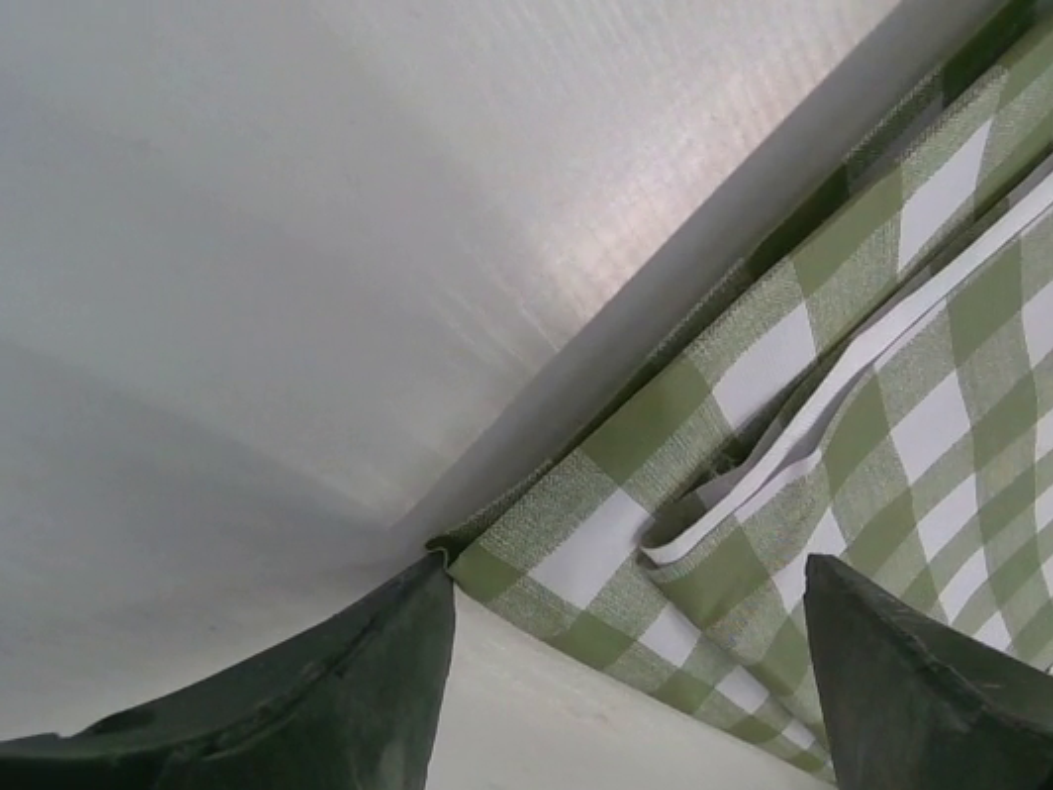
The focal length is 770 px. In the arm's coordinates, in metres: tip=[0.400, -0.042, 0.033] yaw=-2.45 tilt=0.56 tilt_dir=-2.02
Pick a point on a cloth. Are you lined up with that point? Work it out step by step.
Cloth: at (557, 565)
Spot straight below the gripper: (596, 533)
Gap right in the picture ~ -0.009 m
Gap up in the picture ~ -0.004 m
Picture right, in the arm's axes = (cos(yaw), sin(yaw)) = (cos(-2.45), sin(-2.45)) = (-0.770, -0.638)
Picture up, in the arm's axes = (-sin(yaw), cos(yaw)) = (0.638, -0.770)
Move = gap right * picture right + gap up * picture up = -0.009 * (-0.770, -0.638) + (-0.004) * (0.638, -0.770) = (0.004, 0.009) m
Goal = tip + move = (0.400, -0.042) + (0.004, 0.009) = (0.404, -0.033) m
Length of the move = sqrt(0.004**2 + 0.009**2) = 0.010 m
Lined up (within 0.02 m)? 0.010 < 0.02, so yes
